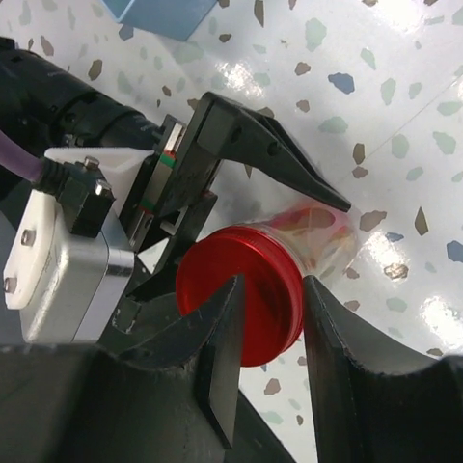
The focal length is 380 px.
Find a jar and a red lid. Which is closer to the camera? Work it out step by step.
Jar: pixel (308, 240), depth ≈ 19.7 cm
Red lid: pixel (236, 250), depth ≈ 16.2 cm
Comparison: 16.2 < 19.7
Closer: red lid
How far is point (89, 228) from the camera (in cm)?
11.9
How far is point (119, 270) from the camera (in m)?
0.125
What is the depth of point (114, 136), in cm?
19.5
